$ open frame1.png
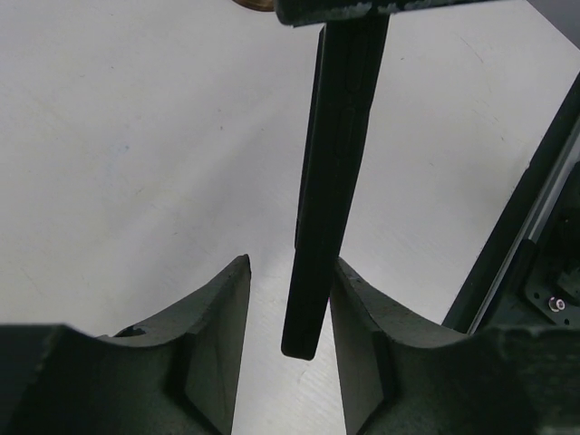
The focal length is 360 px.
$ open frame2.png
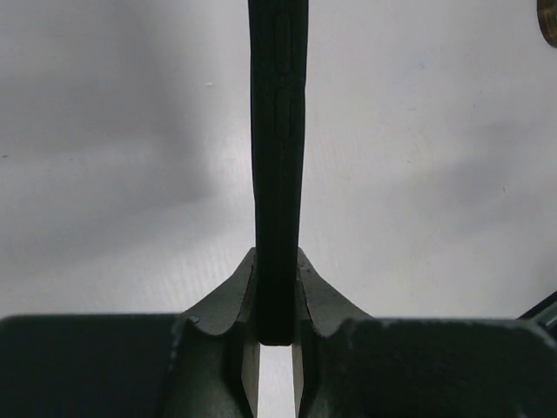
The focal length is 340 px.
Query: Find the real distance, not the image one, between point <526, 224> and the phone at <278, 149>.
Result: Estimated: 420 mm.
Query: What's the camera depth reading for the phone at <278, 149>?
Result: 80 mm.
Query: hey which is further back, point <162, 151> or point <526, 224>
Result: Point <526, 224>.
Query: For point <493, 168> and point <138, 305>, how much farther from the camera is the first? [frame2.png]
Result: Approximately 146 mm.
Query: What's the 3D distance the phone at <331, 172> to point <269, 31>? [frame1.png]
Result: ~309 mm
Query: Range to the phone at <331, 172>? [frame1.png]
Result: 84 mm from the camera.
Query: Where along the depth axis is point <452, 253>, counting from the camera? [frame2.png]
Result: Around 332 mm.
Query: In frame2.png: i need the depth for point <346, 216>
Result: Depth: 263 mm.
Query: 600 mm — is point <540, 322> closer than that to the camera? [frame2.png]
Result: yes
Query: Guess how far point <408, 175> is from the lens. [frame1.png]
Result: About 342 mm.
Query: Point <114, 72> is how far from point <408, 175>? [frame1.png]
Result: The distance is about 274 mm.
